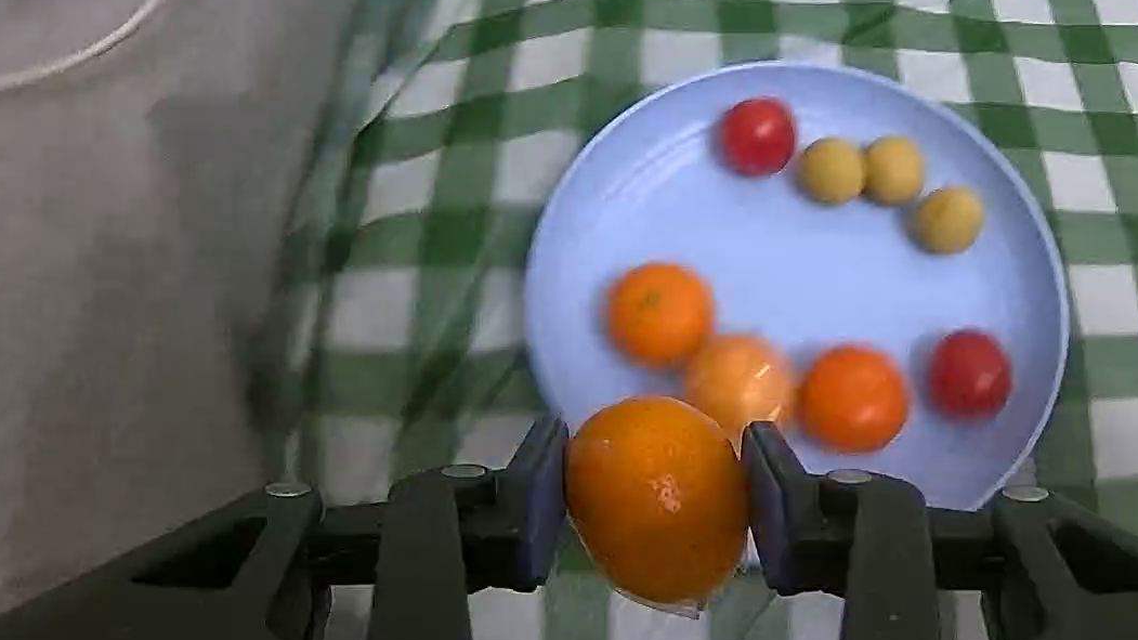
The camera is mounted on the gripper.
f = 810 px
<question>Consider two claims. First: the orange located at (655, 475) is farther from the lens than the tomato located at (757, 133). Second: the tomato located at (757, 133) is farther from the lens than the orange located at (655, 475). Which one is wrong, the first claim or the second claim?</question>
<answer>the first claim</answer>
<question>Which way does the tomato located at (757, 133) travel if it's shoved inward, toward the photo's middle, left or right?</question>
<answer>left</answer>
